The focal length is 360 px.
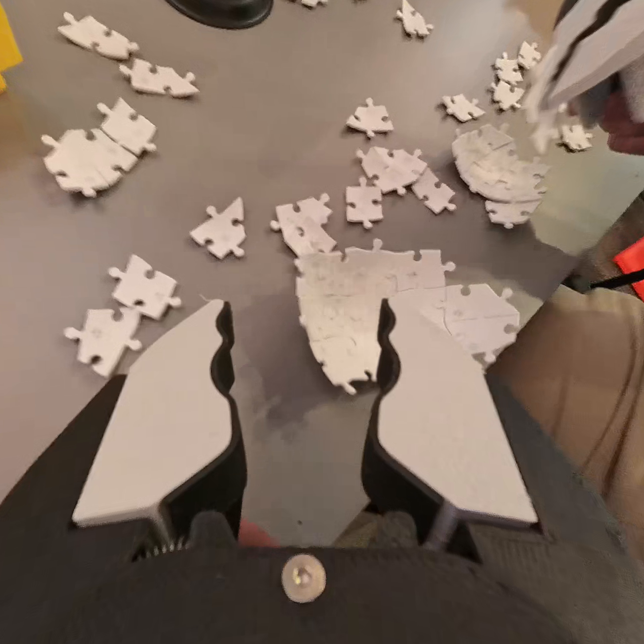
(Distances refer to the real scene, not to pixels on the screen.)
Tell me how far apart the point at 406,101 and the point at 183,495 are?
1.105 feet

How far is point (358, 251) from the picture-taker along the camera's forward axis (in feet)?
0.716

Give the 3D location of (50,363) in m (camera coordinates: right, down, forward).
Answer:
(-0.133, 0.020, 0.168)

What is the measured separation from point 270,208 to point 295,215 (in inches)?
0.66

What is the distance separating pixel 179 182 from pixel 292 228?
0.075 metres

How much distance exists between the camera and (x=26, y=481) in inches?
2.45

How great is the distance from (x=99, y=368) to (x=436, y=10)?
1.427 feet

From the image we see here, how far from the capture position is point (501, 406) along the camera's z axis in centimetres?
8.3

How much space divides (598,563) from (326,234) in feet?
0.682

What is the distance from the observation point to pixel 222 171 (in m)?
0.231

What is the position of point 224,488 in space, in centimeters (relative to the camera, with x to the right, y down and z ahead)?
(-2.0, 3.3, 7.0)

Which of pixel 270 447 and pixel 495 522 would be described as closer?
pixel 495 522

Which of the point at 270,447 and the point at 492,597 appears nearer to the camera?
the point at 492,597

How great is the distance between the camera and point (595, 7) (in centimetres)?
19.0

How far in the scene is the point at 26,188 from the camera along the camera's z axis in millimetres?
189

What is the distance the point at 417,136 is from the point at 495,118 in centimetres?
9.4

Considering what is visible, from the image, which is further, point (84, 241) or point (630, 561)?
point (84, 241)

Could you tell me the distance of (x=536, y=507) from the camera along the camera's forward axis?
6.3 cm

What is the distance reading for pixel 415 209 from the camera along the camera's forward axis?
0.271 meters

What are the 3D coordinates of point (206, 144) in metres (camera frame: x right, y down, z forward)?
(-0.077, -0.116, 0.233)

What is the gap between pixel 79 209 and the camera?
0.195 meters
